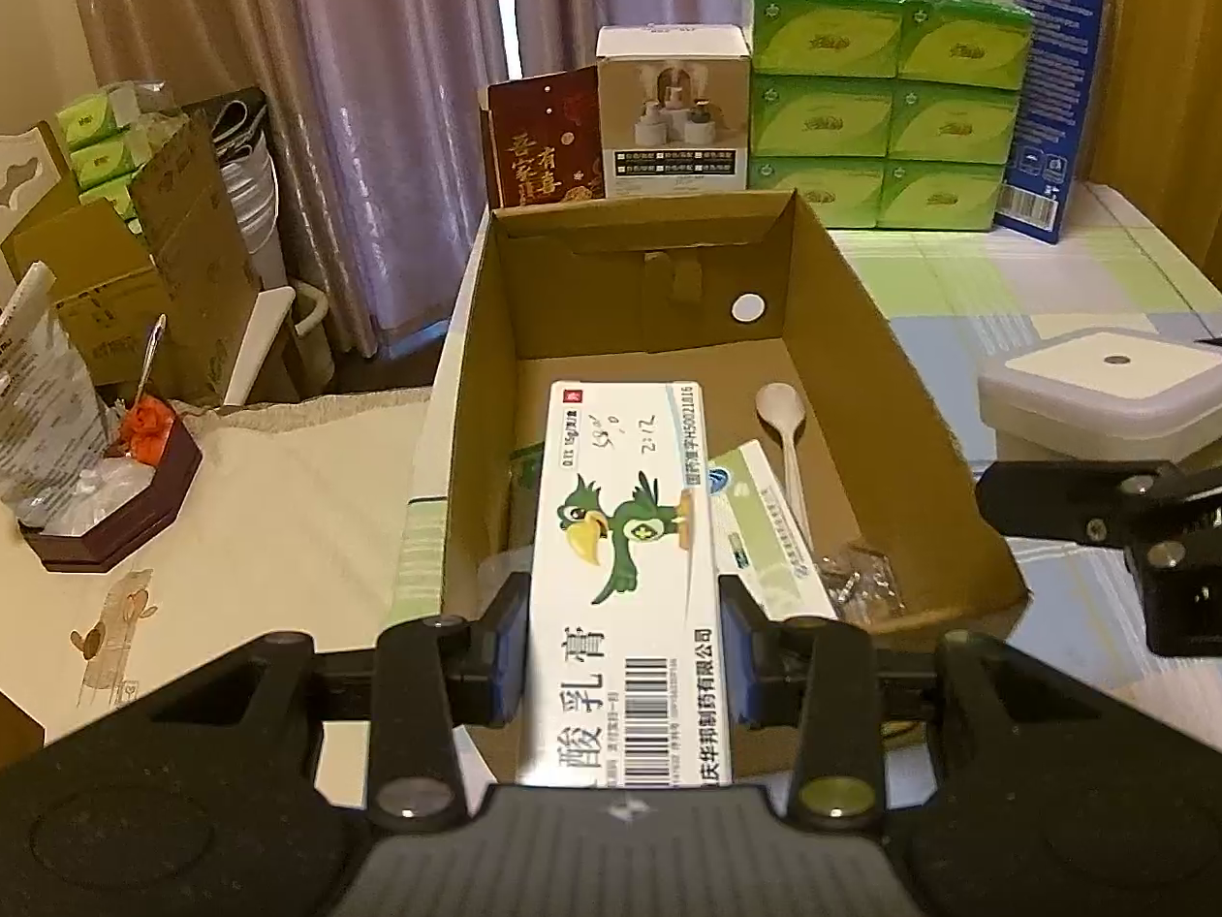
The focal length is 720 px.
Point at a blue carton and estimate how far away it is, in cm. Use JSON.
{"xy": [1070, 1], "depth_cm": 48.9}
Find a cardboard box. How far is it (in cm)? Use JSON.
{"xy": [672, 84], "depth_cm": 56.6}
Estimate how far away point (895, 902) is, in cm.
4.5
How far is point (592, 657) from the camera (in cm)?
12.8
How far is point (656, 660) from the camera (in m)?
0.13
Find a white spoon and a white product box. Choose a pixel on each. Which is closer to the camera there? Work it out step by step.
White spoon: at (779, 404), depth ~ 47.4 cm
White product box: at (623, 688), depth ~ 12.4 cm
Compare the depths: 12.4 < 47.4
Answer: white product box
